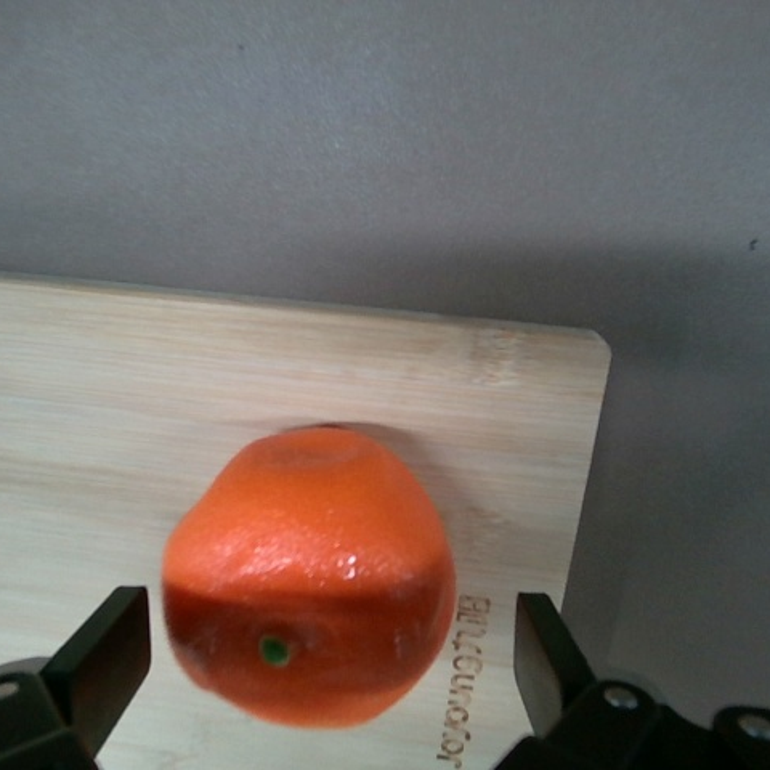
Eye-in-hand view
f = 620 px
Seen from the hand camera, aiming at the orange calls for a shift up.
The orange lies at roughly 138 millimeters from the camera.
